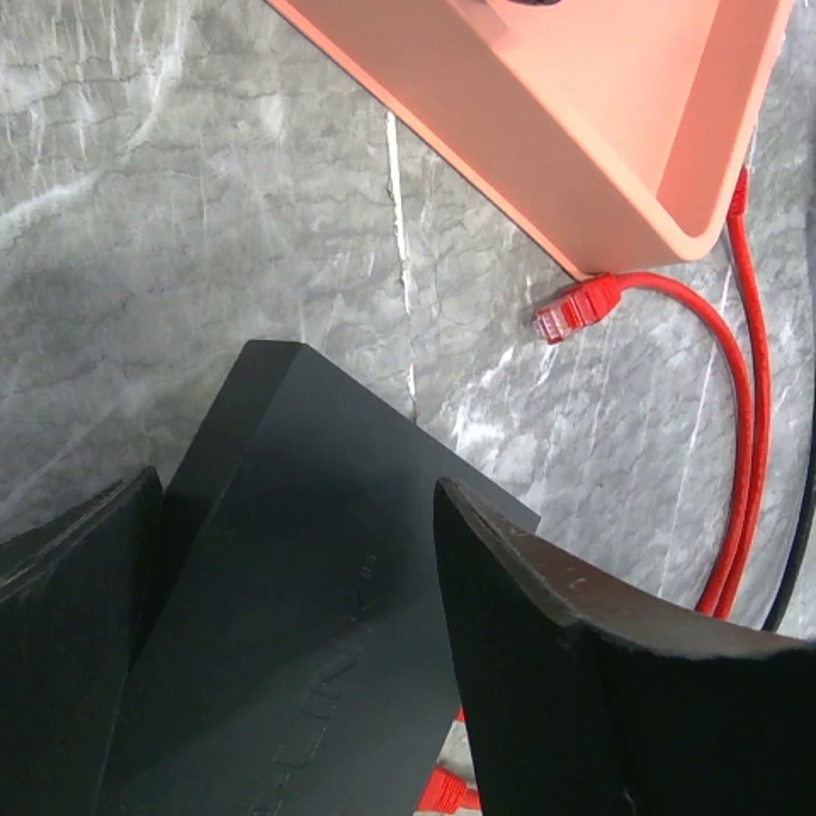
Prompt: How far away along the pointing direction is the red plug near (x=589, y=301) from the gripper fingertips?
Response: Estimated 8.4 centimeters.

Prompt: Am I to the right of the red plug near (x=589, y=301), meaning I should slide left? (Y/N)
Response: N

